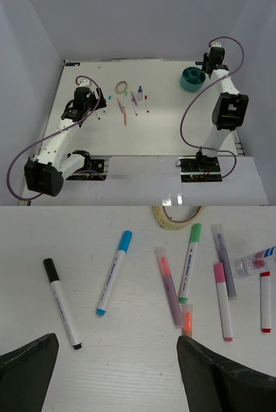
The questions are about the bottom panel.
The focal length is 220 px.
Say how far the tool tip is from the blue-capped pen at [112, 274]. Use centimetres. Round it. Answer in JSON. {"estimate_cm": 16}
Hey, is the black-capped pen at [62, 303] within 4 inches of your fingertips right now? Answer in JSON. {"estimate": false}
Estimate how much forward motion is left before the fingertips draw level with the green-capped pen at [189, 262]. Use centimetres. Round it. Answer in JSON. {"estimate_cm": 18}
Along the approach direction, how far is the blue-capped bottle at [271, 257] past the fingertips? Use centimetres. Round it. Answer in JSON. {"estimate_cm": 16}
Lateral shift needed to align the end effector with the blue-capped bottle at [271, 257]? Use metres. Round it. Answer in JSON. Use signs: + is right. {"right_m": 0.20}
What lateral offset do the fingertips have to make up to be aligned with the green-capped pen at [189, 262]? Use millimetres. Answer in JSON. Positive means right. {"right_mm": 101}
